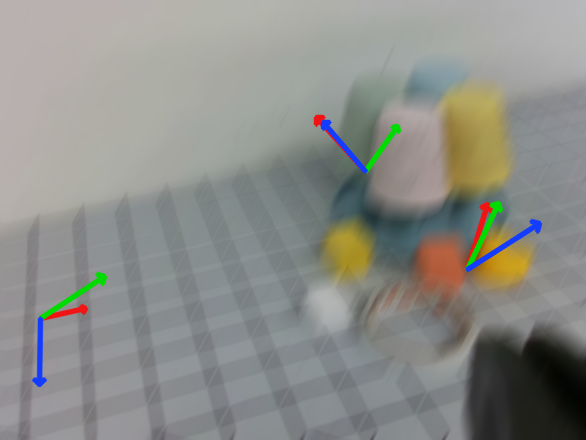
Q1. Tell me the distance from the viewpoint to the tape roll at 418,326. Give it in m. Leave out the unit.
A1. 0.494

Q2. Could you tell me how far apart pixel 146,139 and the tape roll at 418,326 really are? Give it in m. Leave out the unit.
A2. 0.355

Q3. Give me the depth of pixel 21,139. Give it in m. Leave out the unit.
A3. 0.593

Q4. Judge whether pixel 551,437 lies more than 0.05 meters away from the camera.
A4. yep

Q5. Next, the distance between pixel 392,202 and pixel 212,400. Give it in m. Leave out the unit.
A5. 0.240

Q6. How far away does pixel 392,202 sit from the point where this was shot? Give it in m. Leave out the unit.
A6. 0.545

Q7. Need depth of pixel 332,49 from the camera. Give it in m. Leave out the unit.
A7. 0.683

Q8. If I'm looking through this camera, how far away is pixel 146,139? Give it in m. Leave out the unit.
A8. 0.646

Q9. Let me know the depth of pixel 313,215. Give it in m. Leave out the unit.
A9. 0.634

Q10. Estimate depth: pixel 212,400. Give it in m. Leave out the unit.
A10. 0.440

